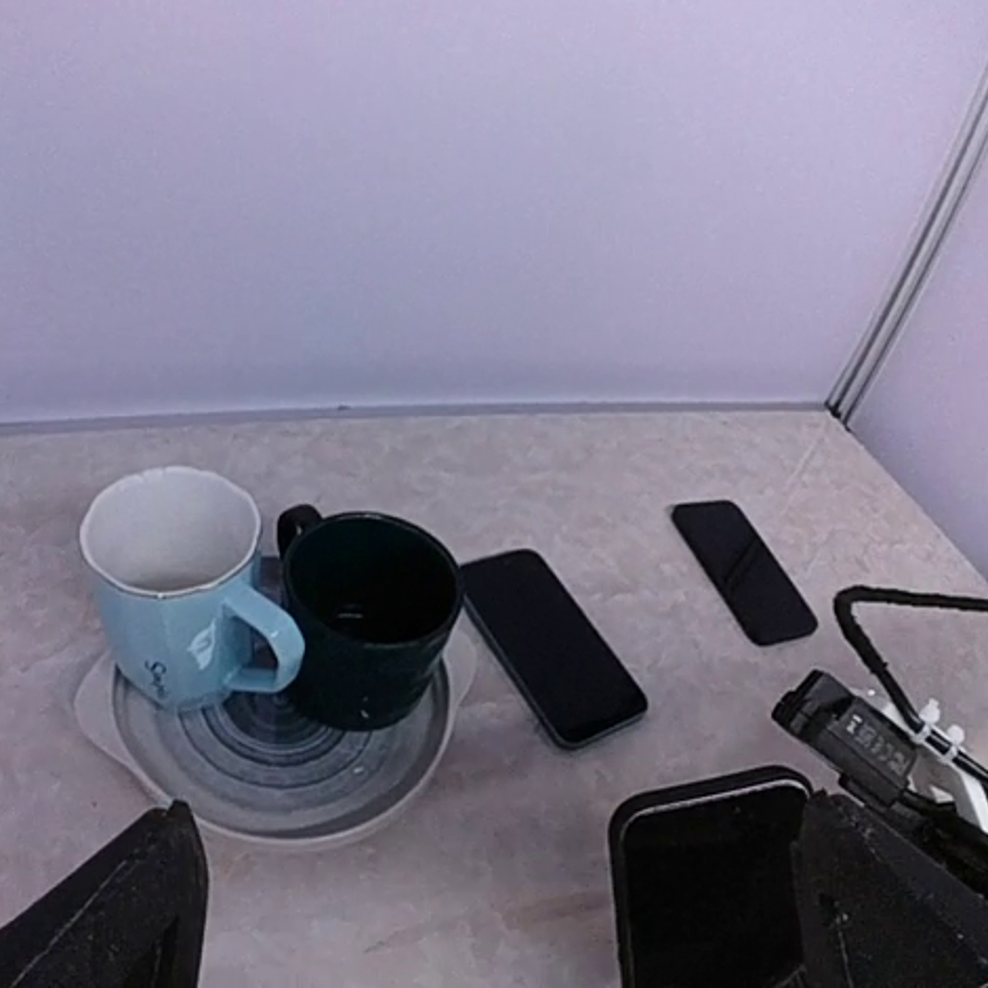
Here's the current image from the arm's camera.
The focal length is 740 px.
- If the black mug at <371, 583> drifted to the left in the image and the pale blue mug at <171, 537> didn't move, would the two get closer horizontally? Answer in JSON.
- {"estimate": "yes"}
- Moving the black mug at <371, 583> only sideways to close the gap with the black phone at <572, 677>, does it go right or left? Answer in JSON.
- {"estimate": "right"}
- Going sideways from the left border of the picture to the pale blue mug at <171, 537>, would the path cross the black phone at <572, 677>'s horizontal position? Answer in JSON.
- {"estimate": "no"}
